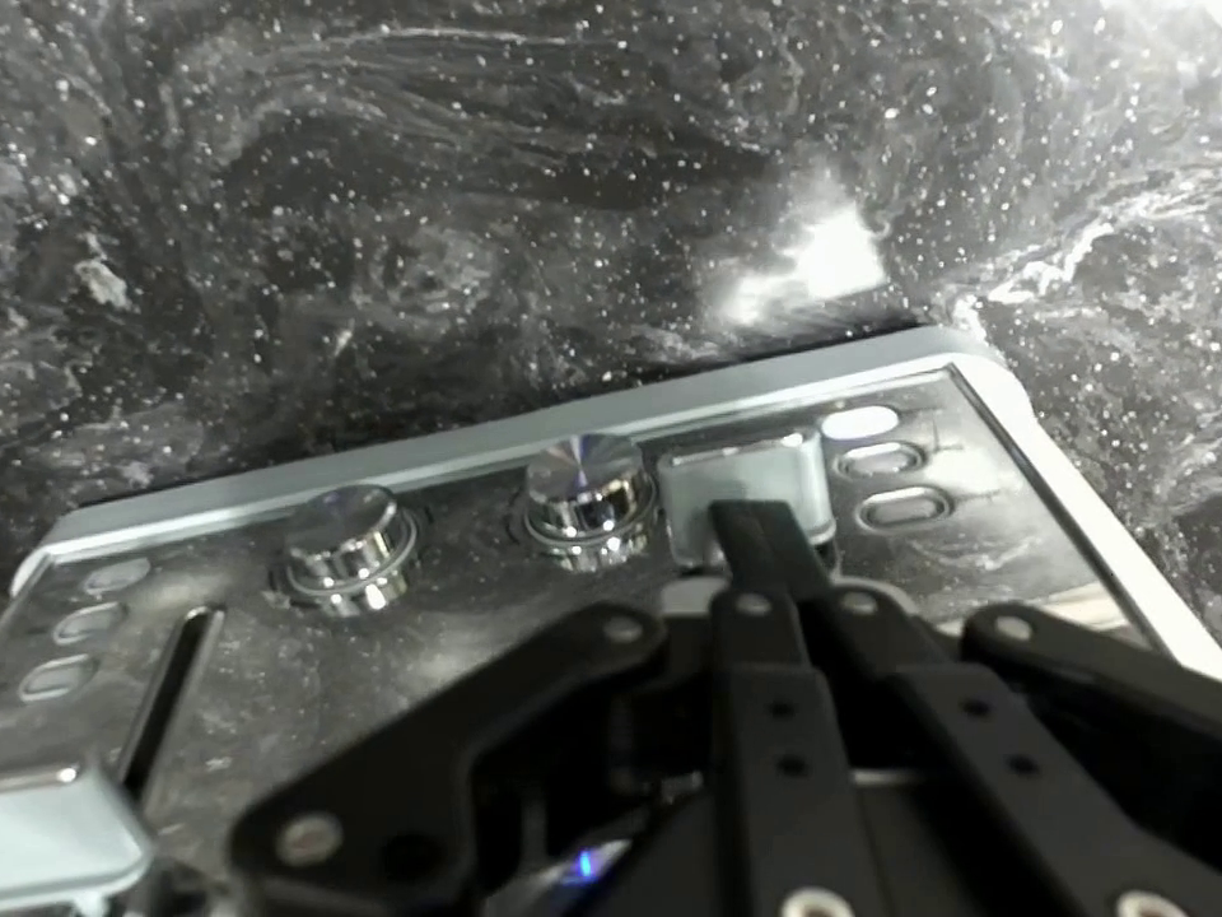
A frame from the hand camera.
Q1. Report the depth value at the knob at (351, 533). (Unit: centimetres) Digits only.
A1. 20.2

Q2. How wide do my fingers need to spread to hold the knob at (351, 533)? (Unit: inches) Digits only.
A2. 1.1

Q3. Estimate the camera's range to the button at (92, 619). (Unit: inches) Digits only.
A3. 8.4

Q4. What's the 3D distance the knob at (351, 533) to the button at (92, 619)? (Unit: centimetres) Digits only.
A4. 6.6

